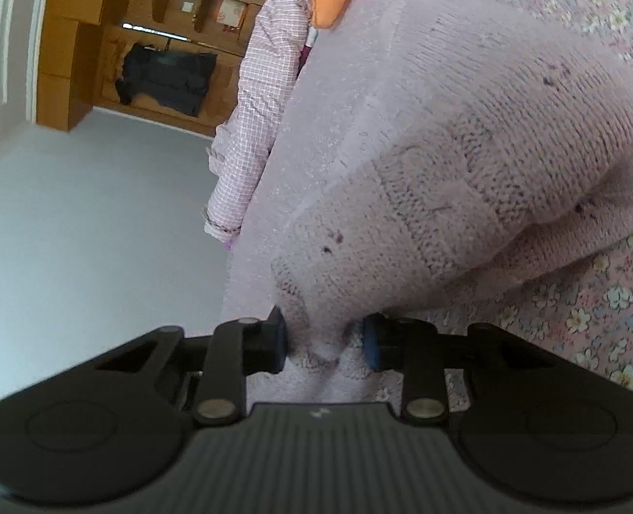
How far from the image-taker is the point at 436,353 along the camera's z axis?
81 mm

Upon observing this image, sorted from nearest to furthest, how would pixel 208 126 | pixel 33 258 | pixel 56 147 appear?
pixel 33 258 < pixel 56 147 < pixel 208 126

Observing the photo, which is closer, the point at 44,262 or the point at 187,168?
the point at 44,262

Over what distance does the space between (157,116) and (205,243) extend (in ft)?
5.403

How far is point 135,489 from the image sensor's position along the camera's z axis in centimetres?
3.9

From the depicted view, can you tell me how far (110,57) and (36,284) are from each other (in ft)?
7.507

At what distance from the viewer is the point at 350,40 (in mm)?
426

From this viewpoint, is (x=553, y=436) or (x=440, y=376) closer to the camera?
(x=553, y=436)

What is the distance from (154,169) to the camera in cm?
284.4

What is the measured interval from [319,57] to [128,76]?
2968 mm

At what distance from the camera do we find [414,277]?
9.3 centimetres

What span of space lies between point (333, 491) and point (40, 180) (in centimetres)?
314.4

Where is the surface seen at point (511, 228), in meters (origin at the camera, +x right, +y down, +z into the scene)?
(0.048, -0.006, 0.080)

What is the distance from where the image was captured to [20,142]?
2.288 meters

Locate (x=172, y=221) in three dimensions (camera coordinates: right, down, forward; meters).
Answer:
(-1.099, -0.251, 2.581)

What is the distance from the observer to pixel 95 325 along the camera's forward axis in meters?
1.801

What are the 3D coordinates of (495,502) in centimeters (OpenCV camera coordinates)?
(2.5, 3.6, 3.7)

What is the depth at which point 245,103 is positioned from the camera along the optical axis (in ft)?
2.715

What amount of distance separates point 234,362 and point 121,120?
12.635 feet

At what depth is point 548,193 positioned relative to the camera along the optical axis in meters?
0.073

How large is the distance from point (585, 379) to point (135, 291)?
93.06 inches

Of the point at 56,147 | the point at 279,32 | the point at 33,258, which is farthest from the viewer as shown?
the point at 56,147

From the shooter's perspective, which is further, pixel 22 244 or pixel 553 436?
pixel 22 244
